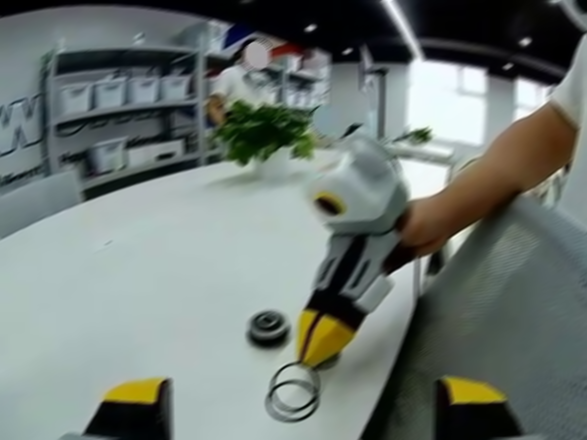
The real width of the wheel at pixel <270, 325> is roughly 4cm.
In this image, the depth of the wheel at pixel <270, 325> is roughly 28cm.
